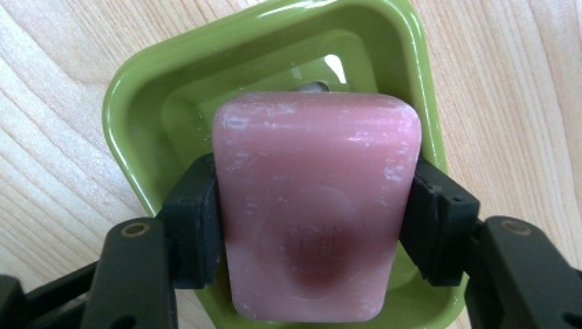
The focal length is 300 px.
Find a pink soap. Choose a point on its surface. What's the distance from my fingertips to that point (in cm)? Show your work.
Where the fingertips would meet: pixel (314, 181), depth ≈ 11.2 cm
Pink soap: pixel (316, 151), depth ≈ 7.3 cm
Ahead = object depth − fingertip depth = 7.3 − 11.2 = -3.9 cm
Right of the fingertips ≈ -0.3 cm
Down from the fingertips ≈ -1.0 cm
Total distance = √(ahead² + right² + down²) = √((-3.9)² + (-0.3)² + (-1.0)²) = 4.0 cm
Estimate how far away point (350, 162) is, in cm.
7.4
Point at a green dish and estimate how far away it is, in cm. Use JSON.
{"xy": [346, 44], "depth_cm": 10.3}
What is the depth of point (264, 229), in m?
0.08
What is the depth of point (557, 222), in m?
0.14
